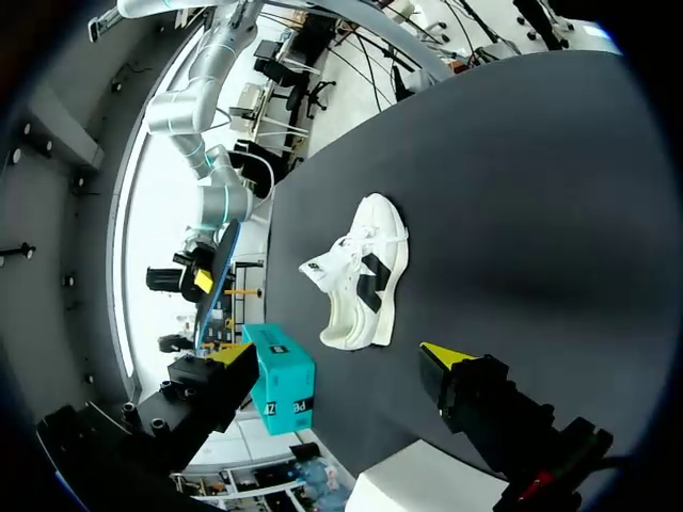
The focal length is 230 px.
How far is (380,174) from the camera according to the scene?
0.454 meters

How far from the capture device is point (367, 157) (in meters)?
0.494

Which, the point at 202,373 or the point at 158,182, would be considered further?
the point at 158,182

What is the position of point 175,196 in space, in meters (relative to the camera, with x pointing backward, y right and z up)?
(-2.541, -2.377, 0.943)

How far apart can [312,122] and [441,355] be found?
3441mm

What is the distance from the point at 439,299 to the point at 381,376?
0.205m

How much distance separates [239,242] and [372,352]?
10.169 feet

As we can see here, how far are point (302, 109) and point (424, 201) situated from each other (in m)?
3.889

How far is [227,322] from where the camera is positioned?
2.762 m

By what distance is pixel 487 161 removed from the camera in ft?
0.838

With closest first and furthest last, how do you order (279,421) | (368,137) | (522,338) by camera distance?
(522,338) < (368,137) < (279,421)

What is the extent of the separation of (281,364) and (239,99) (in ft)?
13.086

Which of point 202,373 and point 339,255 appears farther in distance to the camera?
point 339,255

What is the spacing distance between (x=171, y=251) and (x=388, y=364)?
10.983ft

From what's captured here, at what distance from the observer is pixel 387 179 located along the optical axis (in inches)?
17.11

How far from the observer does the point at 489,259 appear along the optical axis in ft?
0.846

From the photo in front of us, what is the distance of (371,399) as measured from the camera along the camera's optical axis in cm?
42.1

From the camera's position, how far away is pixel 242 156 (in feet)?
6.685

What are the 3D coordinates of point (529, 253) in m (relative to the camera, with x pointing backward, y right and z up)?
(-0.207, 0.238, 0.010)

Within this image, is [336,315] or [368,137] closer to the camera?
[336,315]

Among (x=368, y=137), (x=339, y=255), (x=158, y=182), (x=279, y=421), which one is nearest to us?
(x=339, y=255)

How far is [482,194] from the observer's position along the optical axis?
0.266 meters

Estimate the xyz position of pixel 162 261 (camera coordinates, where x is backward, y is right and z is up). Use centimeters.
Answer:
(-251.9, -254.4, -0.2)
